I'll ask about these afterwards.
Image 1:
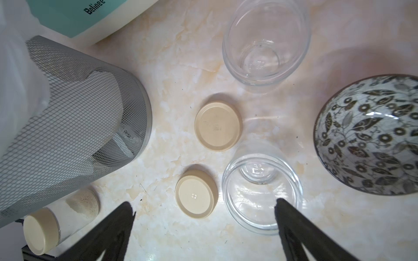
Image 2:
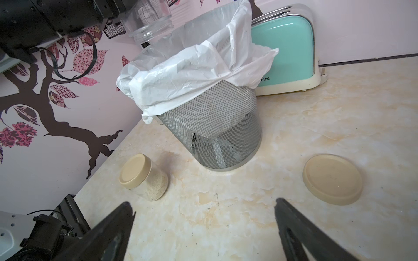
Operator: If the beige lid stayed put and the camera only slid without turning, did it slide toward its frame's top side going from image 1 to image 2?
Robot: yes
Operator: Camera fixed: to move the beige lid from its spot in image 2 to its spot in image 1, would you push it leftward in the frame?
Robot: yes
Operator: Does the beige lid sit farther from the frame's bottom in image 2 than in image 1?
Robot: no
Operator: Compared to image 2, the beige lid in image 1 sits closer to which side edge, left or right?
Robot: left
